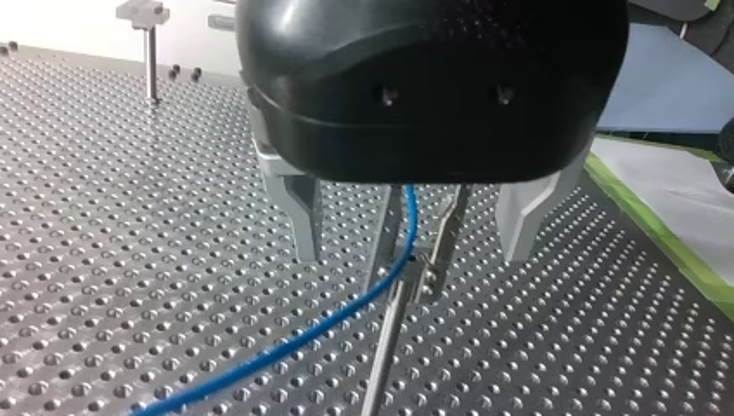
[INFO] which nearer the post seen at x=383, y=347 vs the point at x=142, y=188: The post seen at x=383, y=347
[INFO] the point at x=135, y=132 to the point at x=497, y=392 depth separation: 22.5 centimetres
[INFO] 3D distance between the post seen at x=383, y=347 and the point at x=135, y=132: 43.4 centimetres
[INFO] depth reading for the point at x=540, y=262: 46.8 centimetres
